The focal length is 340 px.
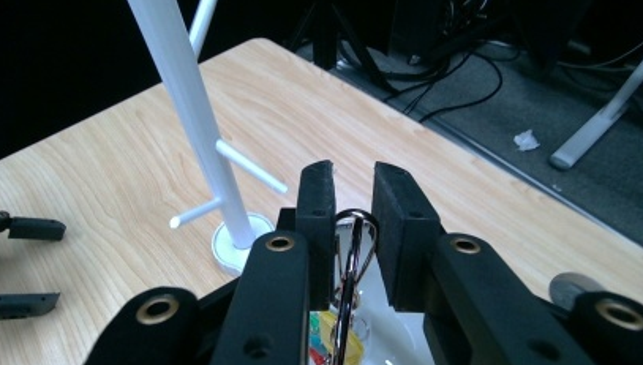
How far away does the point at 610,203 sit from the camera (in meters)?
1.088

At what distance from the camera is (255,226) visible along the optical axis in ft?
1.058

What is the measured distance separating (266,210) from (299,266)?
0.957 feet

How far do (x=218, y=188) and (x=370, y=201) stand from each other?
6.50 inches

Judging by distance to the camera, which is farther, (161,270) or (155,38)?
(161,270)

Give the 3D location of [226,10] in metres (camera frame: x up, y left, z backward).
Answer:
(0.607, 0.334, -1.203)

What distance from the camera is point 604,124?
4.098 ft

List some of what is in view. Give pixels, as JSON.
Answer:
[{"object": "thin silver metal ring", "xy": [354, 228]}]

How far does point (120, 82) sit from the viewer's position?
105.4cm

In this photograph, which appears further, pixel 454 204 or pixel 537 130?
pixel 537 130

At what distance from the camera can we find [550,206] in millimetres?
334

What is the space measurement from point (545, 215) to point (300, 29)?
128.1cm

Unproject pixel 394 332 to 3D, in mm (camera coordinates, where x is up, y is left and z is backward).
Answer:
(-114, -55, -261)

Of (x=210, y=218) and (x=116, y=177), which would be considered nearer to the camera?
(x=210, y=218)

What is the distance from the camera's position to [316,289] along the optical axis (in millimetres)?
81

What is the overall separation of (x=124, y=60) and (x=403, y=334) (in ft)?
3.645

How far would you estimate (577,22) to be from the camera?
1.124 m

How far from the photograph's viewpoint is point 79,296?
0.303m
